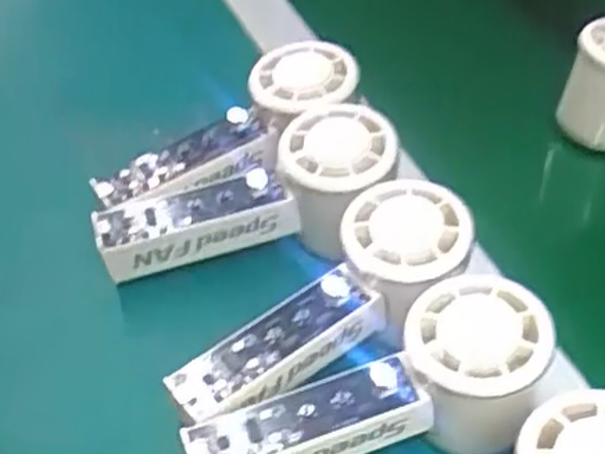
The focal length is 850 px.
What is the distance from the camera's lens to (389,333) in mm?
385

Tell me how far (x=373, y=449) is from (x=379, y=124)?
159mm

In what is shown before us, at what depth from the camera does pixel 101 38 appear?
0.77 m

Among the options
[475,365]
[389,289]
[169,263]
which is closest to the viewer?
[475,365]

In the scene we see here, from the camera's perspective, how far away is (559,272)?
59.2cm

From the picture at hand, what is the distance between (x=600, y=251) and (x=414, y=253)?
27.2 centimetres

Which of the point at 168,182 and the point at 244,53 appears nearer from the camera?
the point at 168,182

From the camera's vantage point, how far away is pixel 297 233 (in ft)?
1.41

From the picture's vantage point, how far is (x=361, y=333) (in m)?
0.38

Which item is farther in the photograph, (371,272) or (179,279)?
(179,279)

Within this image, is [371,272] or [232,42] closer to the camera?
[371,272]

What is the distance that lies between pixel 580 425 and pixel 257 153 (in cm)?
22.4

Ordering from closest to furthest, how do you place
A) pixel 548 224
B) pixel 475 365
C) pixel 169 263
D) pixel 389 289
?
pixel 475 365
pixel 389 289
pixel 169 263
pixel 548 224

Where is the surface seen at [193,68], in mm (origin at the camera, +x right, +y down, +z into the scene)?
(-92, -133, 738)

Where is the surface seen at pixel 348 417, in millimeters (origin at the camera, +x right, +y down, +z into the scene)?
(18, 73, 325)

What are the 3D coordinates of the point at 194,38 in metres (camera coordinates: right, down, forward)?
(-0.086, -0.151, 0.701)

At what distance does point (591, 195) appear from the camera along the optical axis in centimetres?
56.1

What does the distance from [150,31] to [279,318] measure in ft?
1.46

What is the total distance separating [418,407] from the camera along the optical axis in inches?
13.04

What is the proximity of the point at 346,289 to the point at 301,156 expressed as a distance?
0.08 m

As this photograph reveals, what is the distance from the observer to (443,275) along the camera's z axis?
354mm

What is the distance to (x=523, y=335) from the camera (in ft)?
1.08

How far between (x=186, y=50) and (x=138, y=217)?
1.129ft
